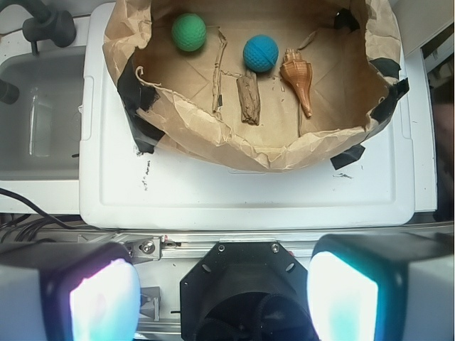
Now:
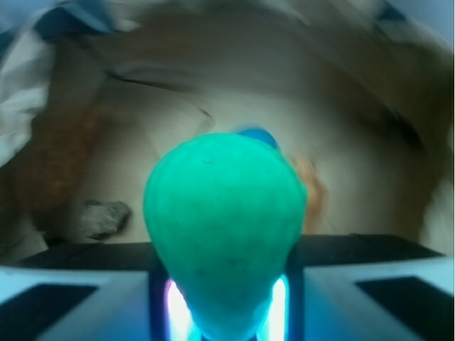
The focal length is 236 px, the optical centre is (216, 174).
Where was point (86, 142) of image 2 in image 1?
[143, 73]
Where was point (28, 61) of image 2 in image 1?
out of view
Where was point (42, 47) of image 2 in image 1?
out of view
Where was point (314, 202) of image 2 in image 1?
[305, 71]
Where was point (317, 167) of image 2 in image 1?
[301, 55]
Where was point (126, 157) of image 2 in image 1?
[175, 77]
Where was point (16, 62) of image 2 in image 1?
out of view
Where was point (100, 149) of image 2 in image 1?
[154, 77]
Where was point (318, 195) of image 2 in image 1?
[306, 66]
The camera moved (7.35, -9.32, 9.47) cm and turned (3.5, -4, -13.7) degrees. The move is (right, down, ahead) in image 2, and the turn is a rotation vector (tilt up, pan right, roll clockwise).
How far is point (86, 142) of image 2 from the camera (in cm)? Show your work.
In image 1: (143, 73)
Lens distortion: small
Without the rotation = (143, 73) rotated by (-3.5, 4, 13.7) degrees = (185, 79)
Disparity in x = 185 − 86 = 99 px
Pixels from centre = 185 − 216 = -31 px
Depth = (focal length × move right − pixels from centre × move ahead) / disparity = (236 × 7.35 − (-31) × 9.47) / 99 = (1734.6 − (-293.57)) / 99 = 2028.17 / 99 = 20.5 cm
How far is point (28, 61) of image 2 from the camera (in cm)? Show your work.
In image 1: out of view, so can't triangulate
Depth by eye ≈ 9.7 cm
